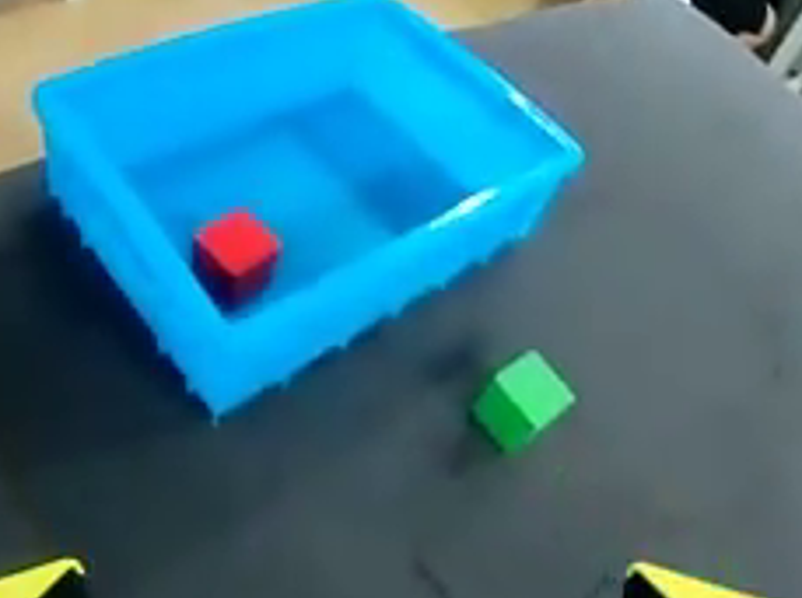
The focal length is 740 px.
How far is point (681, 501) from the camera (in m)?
0.33
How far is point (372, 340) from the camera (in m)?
0.35
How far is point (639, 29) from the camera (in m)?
0.64
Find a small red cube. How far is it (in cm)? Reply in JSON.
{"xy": [236, 253], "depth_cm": 32.1}
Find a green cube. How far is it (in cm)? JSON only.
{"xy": [523, 396], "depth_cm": 31.5}
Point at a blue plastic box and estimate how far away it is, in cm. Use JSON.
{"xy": [393, 159], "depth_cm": 42.9}
